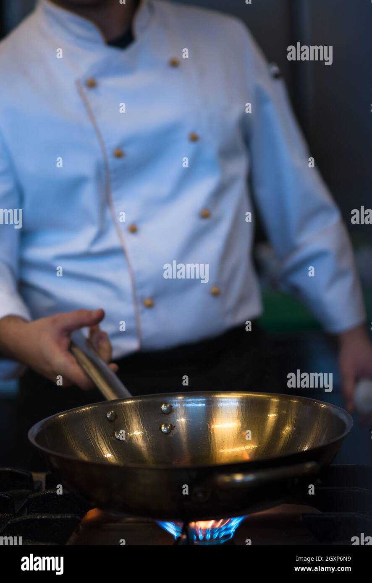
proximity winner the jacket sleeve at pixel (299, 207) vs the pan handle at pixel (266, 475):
the pan handle
